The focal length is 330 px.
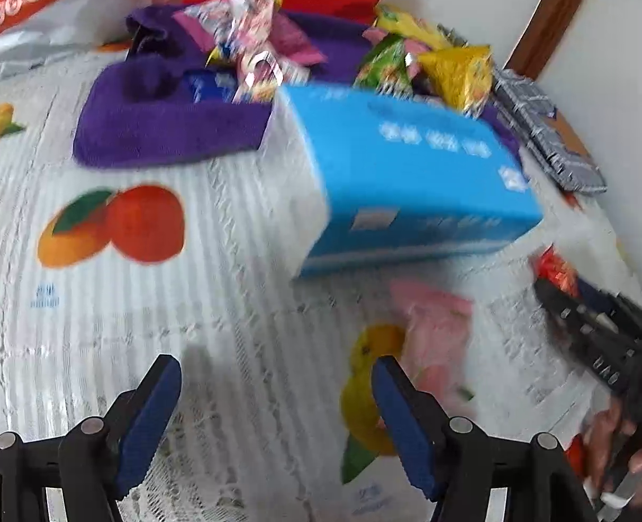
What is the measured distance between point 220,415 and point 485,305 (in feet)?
0.55

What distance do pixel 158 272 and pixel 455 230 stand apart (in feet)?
0.47

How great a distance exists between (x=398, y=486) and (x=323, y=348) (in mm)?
73

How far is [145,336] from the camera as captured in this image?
0.12 m

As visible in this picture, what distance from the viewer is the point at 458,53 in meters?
0.23

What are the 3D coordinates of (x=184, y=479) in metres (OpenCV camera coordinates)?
(-0.049, 0.083, 0.094)

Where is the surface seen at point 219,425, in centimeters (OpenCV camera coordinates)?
(-3.8, 6.5, 11.2)

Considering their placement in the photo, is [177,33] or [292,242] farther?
[177,33]

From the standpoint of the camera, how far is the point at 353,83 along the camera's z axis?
24.5 cm

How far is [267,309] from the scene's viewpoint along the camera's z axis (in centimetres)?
14.4

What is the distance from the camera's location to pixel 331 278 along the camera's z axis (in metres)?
0.16

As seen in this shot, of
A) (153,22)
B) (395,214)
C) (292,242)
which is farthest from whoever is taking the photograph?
(153,22)

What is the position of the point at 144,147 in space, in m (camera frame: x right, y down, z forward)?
(-0.094, -0.064, 0.151)

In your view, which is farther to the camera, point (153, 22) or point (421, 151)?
point (153, 22)

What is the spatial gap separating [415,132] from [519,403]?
166 mm

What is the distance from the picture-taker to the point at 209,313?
5.30 inches

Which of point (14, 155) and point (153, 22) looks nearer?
point (14, 155)

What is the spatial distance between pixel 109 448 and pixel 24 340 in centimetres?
9.3

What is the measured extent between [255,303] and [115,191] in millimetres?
100

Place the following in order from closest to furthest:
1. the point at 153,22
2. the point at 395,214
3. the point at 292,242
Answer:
the point at 395,214, the point at 292,242, the point at 153,22

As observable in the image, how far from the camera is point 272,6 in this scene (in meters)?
0.19

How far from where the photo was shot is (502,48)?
521 millimetres

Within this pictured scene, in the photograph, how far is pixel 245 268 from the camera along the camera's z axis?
0.15 m
